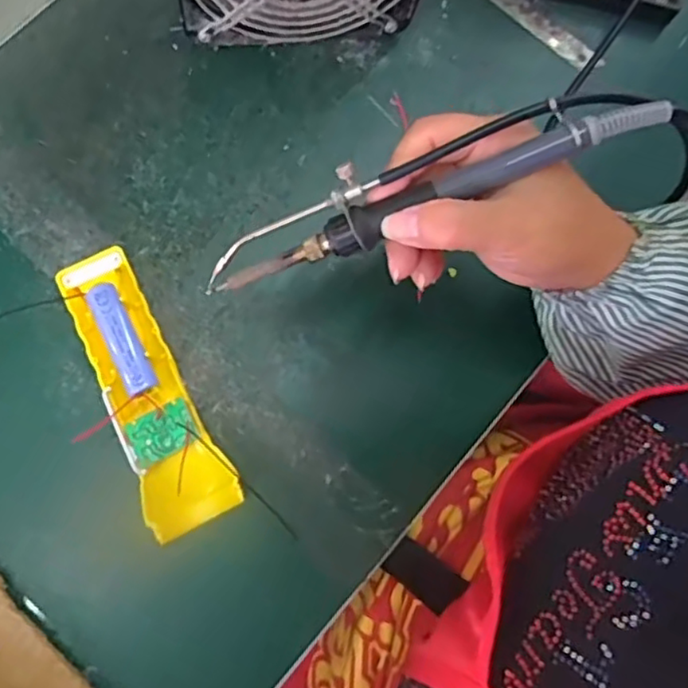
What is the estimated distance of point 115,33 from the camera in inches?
15.37

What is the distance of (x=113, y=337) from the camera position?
33.4 centimetres

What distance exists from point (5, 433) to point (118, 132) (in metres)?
0.197

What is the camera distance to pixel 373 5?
377 mm

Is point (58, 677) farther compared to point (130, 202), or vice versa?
point (130, 202)

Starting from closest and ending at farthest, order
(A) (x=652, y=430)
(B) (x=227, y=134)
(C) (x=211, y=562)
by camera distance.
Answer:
(A) (x=652, y=430)
(C) (x=211, y=562)
(B) (x=227, y=134)

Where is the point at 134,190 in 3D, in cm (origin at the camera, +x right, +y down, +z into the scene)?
(-13.2, -9.7, 37.8)

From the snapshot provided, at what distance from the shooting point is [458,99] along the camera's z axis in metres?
0.424

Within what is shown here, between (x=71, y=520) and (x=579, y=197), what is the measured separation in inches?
12.15

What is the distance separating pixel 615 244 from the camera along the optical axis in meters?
0.304

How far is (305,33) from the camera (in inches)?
15.60

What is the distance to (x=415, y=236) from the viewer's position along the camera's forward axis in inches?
10.98

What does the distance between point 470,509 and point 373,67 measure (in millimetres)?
286

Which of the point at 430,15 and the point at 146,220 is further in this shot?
the point at 430,15

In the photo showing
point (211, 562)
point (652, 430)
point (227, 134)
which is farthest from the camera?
point (227, 134)

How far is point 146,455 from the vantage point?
33.0cm

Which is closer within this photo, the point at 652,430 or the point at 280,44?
the point at 652,430

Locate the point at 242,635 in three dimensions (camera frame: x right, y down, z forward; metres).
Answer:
(-0.057, 0.154, 0.355)

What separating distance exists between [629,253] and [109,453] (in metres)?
0.285

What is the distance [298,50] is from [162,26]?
3.63 inches

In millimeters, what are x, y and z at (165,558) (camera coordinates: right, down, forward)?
(-100, 117, 354)

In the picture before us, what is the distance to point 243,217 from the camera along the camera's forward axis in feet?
1.267

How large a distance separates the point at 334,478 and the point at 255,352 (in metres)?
0.084
